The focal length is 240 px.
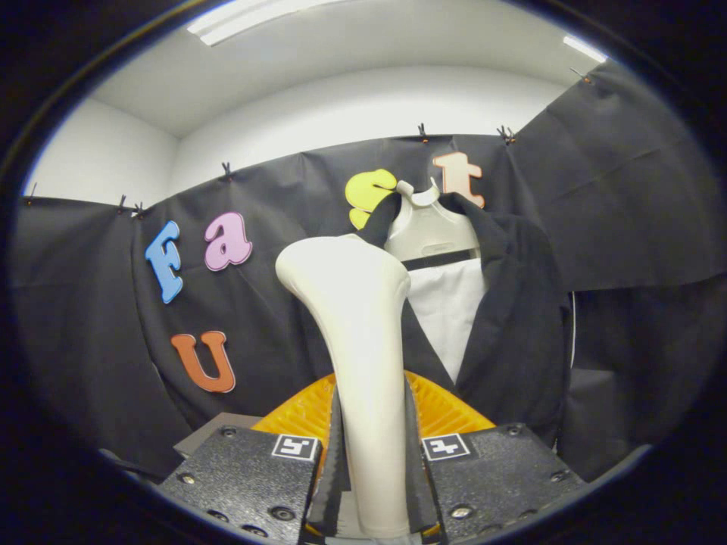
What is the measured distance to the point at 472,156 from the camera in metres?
0.817

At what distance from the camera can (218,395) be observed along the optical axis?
701 mm

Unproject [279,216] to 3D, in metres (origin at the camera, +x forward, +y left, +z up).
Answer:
(0.757, 0.281, 0.214)

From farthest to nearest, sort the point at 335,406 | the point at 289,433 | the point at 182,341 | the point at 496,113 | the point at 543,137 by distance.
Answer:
the point at 496,113, the point at 182,341, the point at 543,137, the point at 335,406, the point at 289,433

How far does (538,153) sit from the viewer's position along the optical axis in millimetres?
620

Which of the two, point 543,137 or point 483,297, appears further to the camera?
point 543,137

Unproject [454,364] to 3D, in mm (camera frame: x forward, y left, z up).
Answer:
(271, -113, -133)

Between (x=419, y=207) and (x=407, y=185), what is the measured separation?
43 mm

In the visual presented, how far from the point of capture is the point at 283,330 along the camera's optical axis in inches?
28.74

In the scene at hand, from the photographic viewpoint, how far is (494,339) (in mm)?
259

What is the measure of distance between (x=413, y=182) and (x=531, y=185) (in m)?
0.487

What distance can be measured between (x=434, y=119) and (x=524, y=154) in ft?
1.393

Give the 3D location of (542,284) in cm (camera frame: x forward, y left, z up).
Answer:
(27.8, -25.3, -1.8)

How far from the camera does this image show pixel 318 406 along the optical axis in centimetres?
9.6

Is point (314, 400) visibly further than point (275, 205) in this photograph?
No

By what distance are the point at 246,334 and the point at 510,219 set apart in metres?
0.812

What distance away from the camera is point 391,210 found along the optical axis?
336 millimetres

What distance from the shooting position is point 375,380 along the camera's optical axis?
0.350 ft

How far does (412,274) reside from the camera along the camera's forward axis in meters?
0.304

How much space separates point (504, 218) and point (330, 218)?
0.552m

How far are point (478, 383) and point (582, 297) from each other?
76.2 cm

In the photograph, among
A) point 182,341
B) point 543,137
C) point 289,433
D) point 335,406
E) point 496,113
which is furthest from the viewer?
point 496,113

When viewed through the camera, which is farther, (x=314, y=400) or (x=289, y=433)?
(x=314, y=400)
